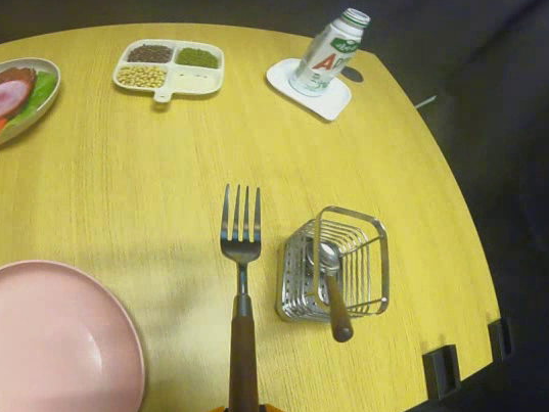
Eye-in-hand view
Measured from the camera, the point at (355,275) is 35.7 cm away.
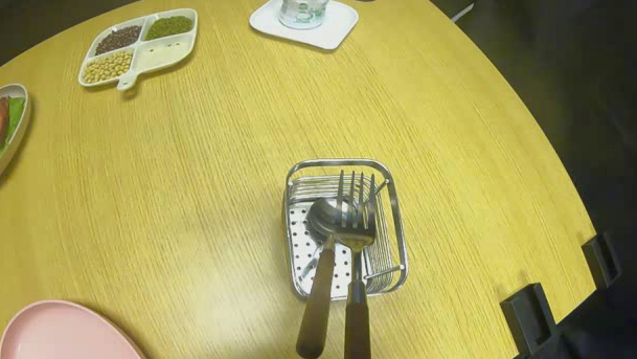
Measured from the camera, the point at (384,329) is 27.5 cm away.
